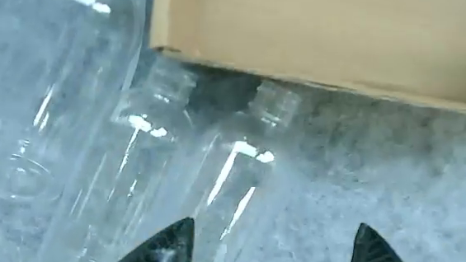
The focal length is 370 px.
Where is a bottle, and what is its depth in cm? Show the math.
Position in the image: (233, 195)
Opposite edges: (184, 195), (266, 226)
Span in the image = sqrt((266 - 184)^2 + (226 - 195)^2) = 88 px
Physical span ≈ 4.2 cm
Distance from the camera = focal length * physical span / span in the image = 370 * 4.2 / 88 = 17.7 cm
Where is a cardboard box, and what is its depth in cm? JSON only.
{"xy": [388, 30], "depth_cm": 15.3}
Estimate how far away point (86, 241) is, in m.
0.19
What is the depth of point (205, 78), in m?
0.17
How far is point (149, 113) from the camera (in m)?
0.17
